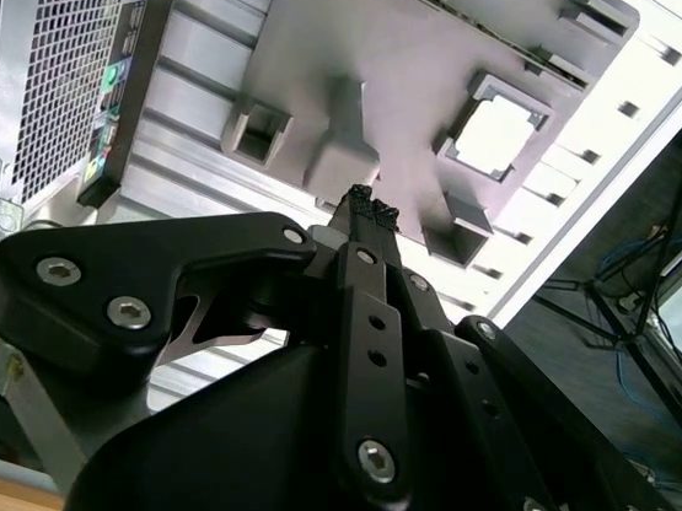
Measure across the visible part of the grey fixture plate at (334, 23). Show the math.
Physical size ~ 21.6 cm
Edges: (272, 6), (559, 133)
Apparent size = sqrt((559 - 272)**2 + (133 - 6)**2) = 314 px
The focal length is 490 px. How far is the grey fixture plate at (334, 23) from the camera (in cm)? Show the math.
Depth = focal length * physical size / apparent size = 490 * 21.6 / 314 = 33.7 cm
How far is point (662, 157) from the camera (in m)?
1.214
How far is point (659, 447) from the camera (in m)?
1.775
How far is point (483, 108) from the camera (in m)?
0.325
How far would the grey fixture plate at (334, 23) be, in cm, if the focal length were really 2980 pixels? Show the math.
Depth = focal length * physical size / apparent size = 2980 * 21.6 / 314 = 205.0 cm
